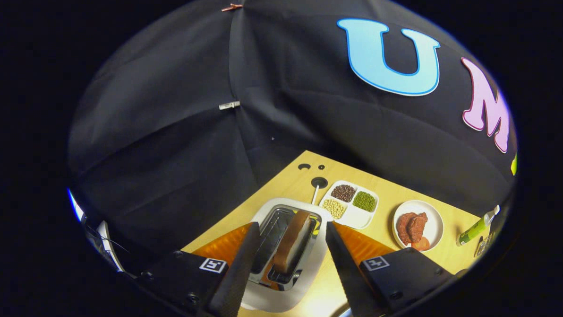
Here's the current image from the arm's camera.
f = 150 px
Input: Which lies at a shorter distance from the camera: the point at [306, 60] or the point at [247, 54]? Reply in plain English.
Output: Of the point at [306, 60] and the point at [247, 54], nearest the camera position is the point at [306, 60].
Input: What distance separates the point at [289, 154] from the camera? (Unit: centimetres) Reply in plain English.
Output: The depth at the point at [289, 154] is 76.9 centimetres.
Input: Answer this for the image: the point at [306, 162] closer to the camera than the point at [414, 225]? Yes or no?
Output: no
Input: distance from camera to the point at [202, 238]? (Unit: centimetres) Reply in plain English.
Output: The depth at the point at [202, 238] is 32.2 centimetres.
Input: How far off is the point at [171, 198] from whoever took this picture? (Unit: centimetres) Reply in plain English.
Output: The point at [171, 198] lies at roughly 54.7 centimetres from the camera.
Input: Kindly provide the distance between the point at [289, 154] and the point at [171, 198]. (Unit: centimetres) Reply in plain English.
Output: In the real scene, the point at [289, 154] and the point at [171, 198] are separated by 63.0 centimetres, point to point.
Input: Could you work out the distance between the point at [306, 162] and the point at [202, 238]? (Unit: centimetres) Reply in plain English.
Output: A string stretched from the point at [306, 162] to the point at [202, 238] would measure 45.5 centimetres.
